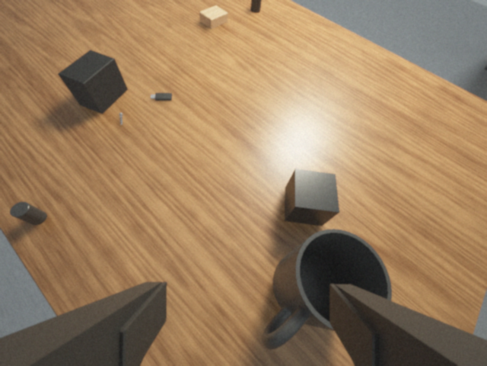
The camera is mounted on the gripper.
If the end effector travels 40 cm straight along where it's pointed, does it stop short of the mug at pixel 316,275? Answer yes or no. No
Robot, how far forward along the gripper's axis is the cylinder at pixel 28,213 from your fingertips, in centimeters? Approximately 13.3 cm
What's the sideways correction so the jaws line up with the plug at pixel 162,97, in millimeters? Left: 135 mm
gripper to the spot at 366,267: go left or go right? Right
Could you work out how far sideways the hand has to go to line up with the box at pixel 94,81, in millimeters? Left: 206 mm
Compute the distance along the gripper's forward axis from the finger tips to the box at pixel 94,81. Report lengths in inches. Approximately 7.9 in
